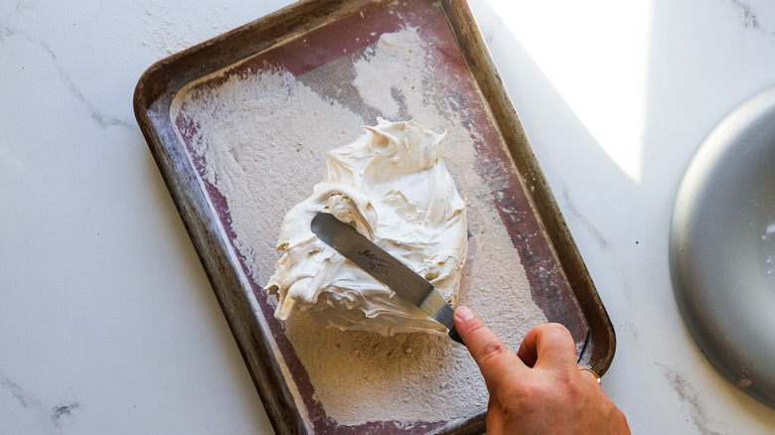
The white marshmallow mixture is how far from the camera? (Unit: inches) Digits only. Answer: 18.5
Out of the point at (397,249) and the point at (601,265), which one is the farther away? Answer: point at (601,265)
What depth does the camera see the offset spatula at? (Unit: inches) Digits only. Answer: 17.9
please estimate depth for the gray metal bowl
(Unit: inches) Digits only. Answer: 19.8
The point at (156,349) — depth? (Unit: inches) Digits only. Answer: 20.4
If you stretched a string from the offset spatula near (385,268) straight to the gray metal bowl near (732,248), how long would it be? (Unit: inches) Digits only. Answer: 10.0
